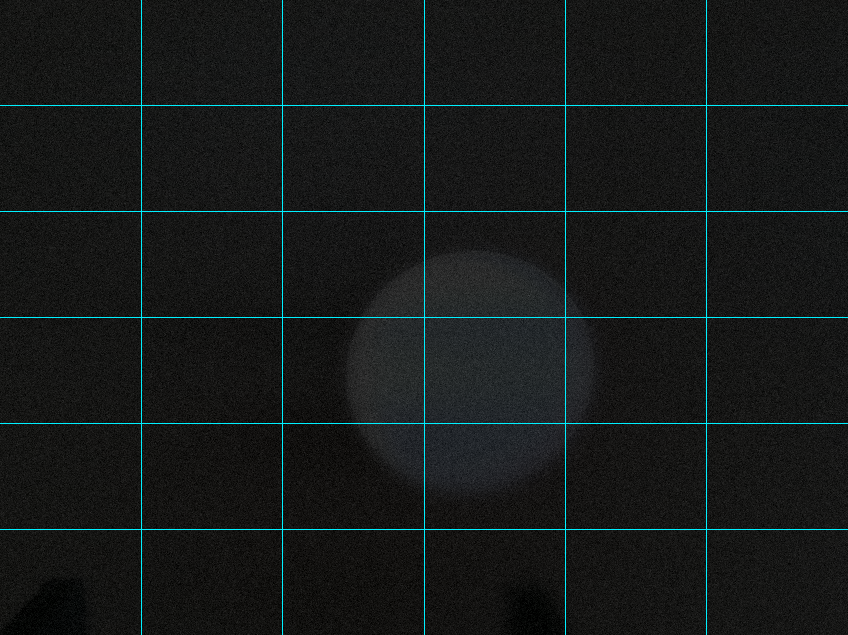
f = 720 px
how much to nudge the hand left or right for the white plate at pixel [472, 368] 10.8 cm to the right
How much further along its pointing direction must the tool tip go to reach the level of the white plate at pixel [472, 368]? 38.8 cm
